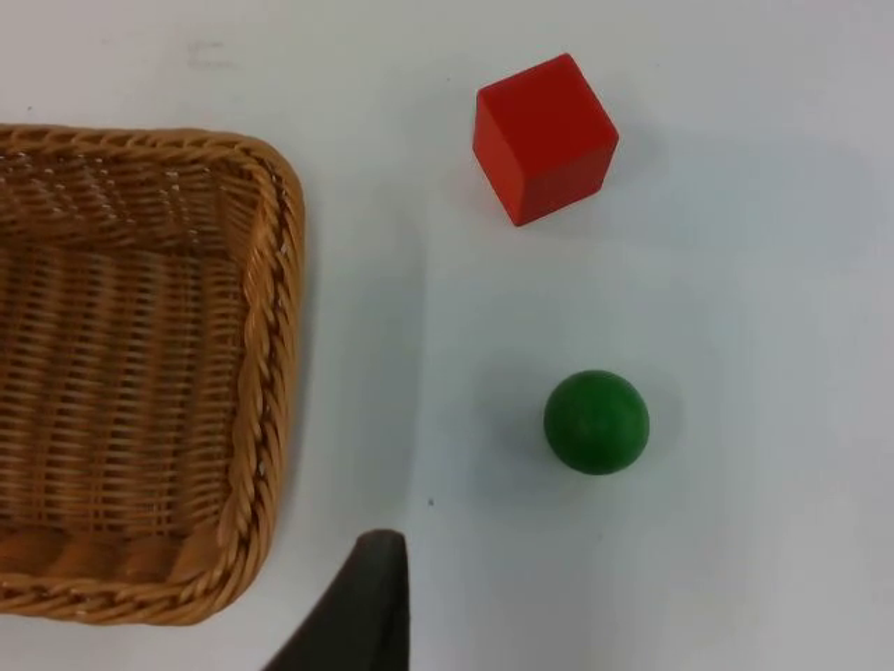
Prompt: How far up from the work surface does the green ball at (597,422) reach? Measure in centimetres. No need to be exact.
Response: Around 4 centimeters

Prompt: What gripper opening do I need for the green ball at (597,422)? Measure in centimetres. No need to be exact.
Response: Around 4 centimeters

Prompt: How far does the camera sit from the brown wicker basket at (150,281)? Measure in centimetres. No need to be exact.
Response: Around 39 centimeters

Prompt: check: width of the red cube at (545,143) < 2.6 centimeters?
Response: No

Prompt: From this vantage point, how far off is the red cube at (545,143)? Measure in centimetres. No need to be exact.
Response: Around 38 centimeters

